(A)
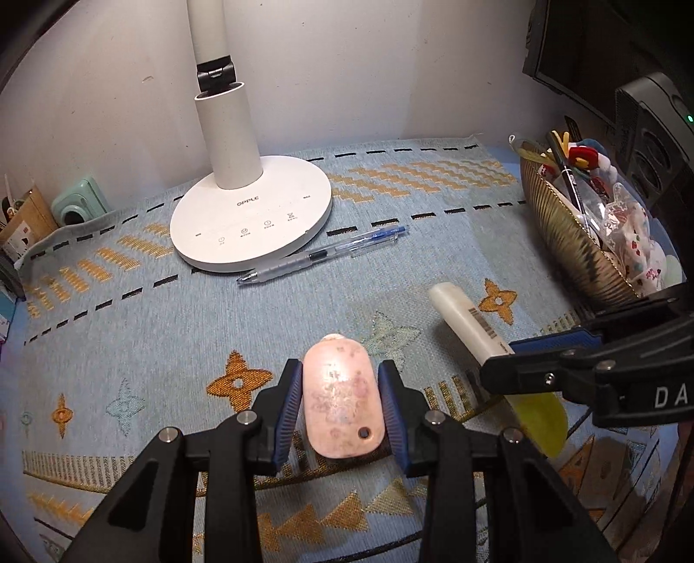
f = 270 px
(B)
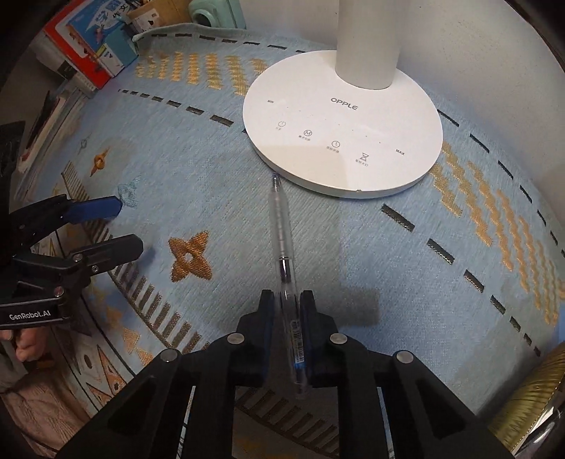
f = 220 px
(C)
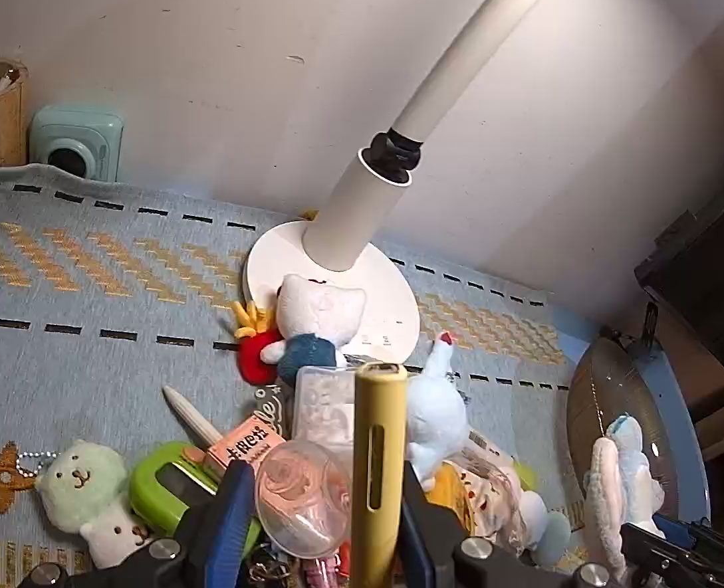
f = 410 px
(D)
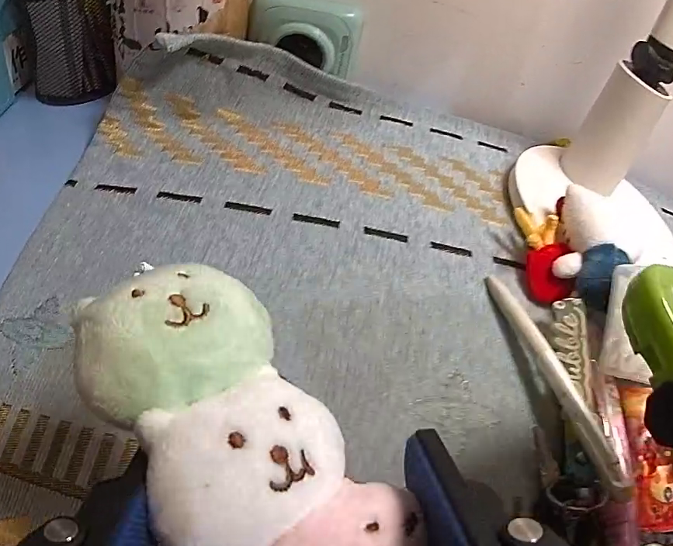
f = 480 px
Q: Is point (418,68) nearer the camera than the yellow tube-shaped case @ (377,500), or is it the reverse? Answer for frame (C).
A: yellow tube-shaped case @ (377,500)
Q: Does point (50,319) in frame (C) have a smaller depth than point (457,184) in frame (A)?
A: Yep.
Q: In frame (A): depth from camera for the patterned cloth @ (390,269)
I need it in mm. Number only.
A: 201
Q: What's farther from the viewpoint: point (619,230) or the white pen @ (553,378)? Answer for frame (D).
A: point (619,230)
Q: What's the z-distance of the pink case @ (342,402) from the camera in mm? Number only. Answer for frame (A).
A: 109
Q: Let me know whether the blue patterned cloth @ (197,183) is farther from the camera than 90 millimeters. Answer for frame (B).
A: Yep.
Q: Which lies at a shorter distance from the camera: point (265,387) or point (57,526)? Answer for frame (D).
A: point (57,526)
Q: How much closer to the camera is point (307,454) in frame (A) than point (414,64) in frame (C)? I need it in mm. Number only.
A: 155
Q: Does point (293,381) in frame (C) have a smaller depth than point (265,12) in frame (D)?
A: Yep.
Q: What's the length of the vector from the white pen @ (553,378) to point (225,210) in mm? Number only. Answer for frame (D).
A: 195
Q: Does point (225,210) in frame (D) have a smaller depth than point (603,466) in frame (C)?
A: Nope.
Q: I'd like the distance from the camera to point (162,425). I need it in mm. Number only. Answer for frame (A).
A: 135
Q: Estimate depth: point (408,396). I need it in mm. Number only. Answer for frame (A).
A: 90
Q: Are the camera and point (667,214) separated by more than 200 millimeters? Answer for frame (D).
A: Yep.
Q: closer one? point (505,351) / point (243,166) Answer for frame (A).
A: point (505,351)
